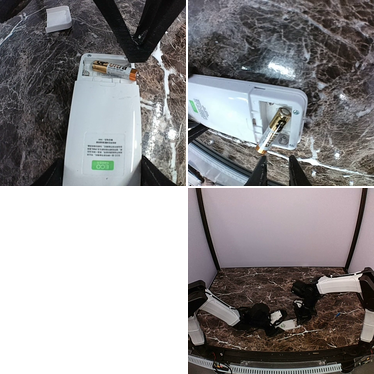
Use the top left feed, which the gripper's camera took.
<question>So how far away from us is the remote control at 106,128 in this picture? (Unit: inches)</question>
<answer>Approximately 3.6 inches</answer>
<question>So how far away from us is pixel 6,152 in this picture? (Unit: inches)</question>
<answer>Approximately 3.9 inches</answer>
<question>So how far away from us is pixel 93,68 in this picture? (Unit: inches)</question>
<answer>Approximately 4.7 inches</answer>
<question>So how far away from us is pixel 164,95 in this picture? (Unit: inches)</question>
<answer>Approximately 4.7 inches</answer>
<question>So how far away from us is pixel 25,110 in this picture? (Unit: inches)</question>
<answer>Approximately 4.6 inches</answer>
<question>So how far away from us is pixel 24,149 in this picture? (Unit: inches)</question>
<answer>Approximately 4.0 inches</answer>
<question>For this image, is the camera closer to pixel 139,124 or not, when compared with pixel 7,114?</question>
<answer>Yep</answer>
